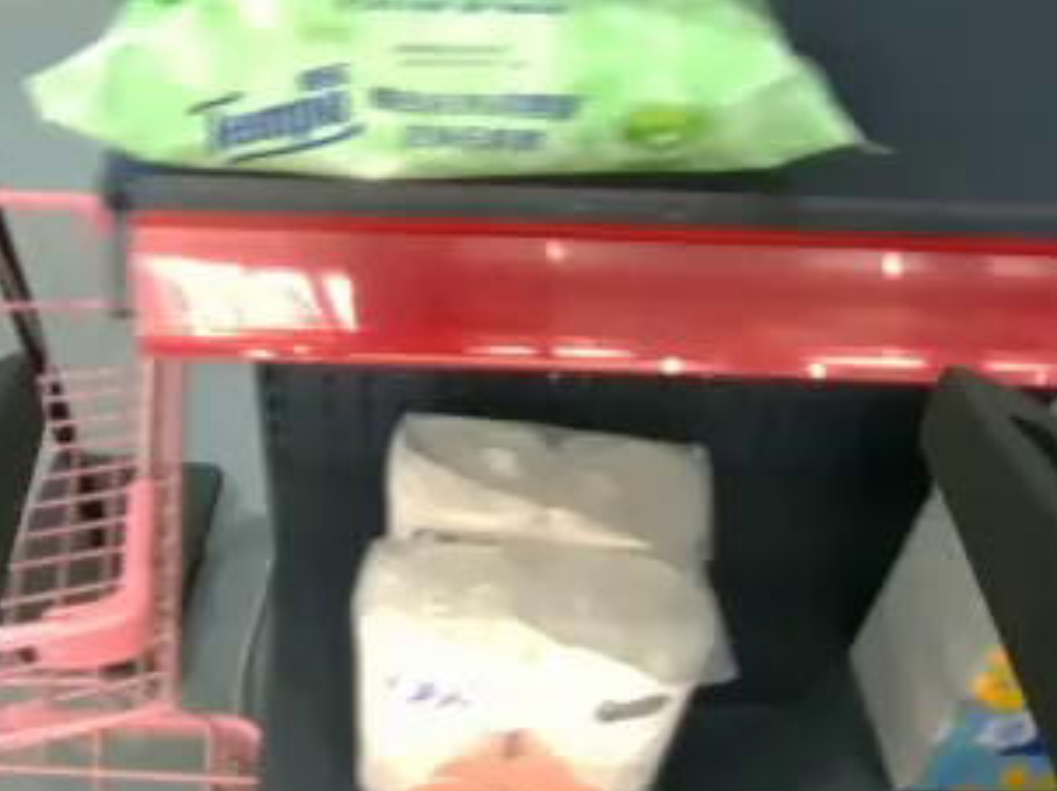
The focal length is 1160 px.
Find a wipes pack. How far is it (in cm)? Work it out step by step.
Location: (379, 26)
Edge pixels: (116, 14), (784, 45)
Apparent size = √((784 - 116)² + (45 - 14)²) = 669 px
Actual size ≈ 16.2 cm
Depth = focal length × actual size / apparent size = 1160 × 16.2 / 669 = 28.1 cm
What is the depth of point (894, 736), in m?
0.646
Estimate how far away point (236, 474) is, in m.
1.482
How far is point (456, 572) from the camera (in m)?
0.549
